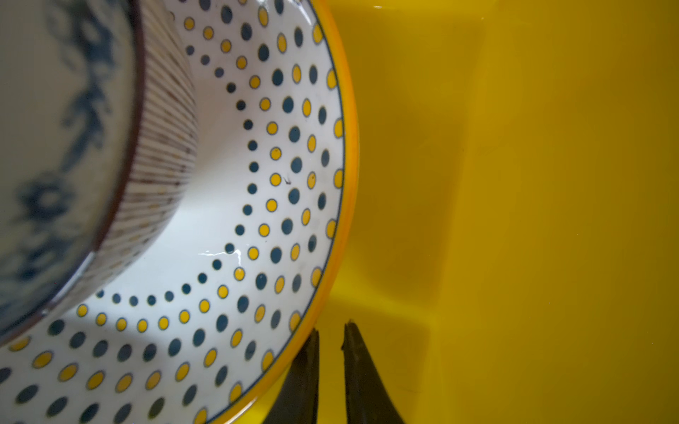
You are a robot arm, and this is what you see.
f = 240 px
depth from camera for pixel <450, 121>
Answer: 4.5 inches from the camera.
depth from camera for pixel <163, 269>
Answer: 5.0 inches from the camera.
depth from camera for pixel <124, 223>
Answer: 2.9 inches from the camera.
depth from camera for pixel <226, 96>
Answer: 4.7 inches from the camera.
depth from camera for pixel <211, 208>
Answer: 4.9 inches from the camera.
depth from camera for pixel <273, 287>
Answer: 4.5 inches from the camera.
